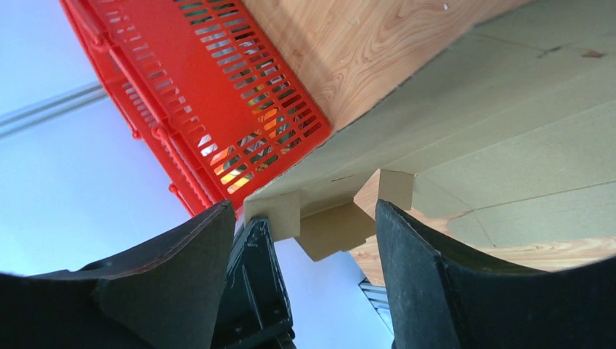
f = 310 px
Operator: What's the along-axis gap between the gripper tips and the red basket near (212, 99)?
[a] 0.498 m
[b] 0.282 m
[c] 0.160 m
[d] 0.879 m
Robot: [b]
Operator: From the jaws, how far left or right is the red basket?
[a] left: 0.127 m
[b] right: 0.127 m
Robot: [a]
